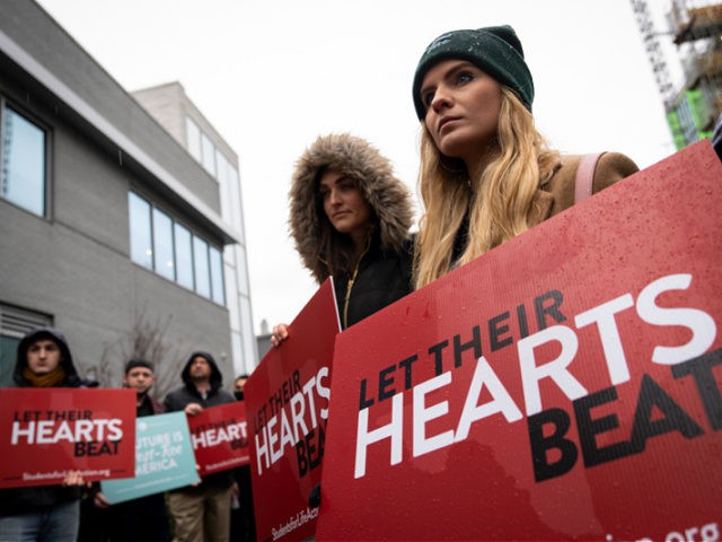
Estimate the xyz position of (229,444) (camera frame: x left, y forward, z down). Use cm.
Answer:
(122, 524, 161)

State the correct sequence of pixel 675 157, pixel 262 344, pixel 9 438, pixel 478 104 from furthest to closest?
1. pixel 262 344
2. pixel 9 438
3. pixel 478 104
4. pixel 675 157

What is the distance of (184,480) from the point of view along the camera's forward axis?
4.94m

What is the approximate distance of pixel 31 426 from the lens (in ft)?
11.3

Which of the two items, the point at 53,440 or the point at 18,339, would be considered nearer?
the point at 53,440

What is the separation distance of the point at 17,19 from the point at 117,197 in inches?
156

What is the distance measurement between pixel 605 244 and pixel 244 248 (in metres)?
22.3

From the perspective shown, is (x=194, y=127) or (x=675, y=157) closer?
(x=675, y=157)

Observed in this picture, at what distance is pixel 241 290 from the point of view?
21.5 meters

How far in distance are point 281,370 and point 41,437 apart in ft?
7.60

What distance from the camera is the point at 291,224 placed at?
286 centimetres

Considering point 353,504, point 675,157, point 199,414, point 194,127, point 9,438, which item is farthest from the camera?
point 194,127

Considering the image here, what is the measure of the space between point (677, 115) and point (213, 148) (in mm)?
60091

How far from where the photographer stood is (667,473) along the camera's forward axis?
678 millimetres

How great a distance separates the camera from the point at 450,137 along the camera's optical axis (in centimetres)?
161

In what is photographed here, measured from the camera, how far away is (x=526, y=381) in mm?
878

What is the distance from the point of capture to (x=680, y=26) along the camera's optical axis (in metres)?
50.0

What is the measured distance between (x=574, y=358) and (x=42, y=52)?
1257cm

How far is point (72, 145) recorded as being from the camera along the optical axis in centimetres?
1153

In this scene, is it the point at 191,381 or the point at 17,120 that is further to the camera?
the point at 17,120

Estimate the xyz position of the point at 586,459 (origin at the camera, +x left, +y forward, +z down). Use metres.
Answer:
(-0.30, 0.76, 0.25)

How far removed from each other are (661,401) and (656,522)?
0.15 metres

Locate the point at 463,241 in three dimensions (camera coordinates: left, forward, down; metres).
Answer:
(-0.30, 1.68, -0.09)
